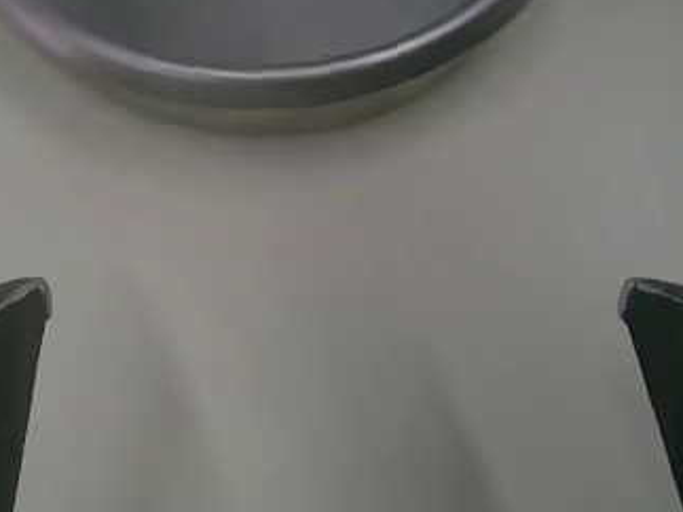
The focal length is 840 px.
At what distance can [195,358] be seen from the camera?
135 mm

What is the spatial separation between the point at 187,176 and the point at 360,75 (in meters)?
0.04

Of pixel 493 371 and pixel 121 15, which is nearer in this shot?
pixel 493 371

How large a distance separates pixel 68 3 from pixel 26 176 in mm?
42

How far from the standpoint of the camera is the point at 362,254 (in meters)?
0.14

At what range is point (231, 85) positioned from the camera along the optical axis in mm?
137

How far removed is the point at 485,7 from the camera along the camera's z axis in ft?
0.49

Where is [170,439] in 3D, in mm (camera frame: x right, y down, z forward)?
(-27, 28, 129)

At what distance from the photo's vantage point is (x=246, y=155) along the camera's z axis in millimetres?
151

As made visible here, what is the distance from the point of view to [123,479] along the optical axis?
0.411 ft

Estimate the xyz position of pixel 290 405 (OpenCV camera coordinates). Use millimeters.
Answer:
(-8, 24, 134)

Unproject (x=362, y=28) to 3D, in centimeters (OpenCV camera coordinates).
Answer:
(0.4, -4.4, 16.1)

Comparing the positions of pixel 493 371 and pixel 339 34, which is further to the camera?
pixel 339 34

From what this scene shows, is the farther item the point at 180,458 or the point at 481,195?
the point at 481,195

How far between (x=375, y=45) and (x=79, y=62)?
5.5 cm

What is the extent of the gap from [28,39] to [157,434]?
74 mm

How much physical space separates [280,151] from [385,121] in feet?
0.07

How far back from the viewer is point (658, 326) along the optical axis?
9.5 centimetres

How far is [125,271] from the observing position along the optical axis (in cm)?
13.9

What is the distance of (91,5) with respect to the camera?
6.45 inches
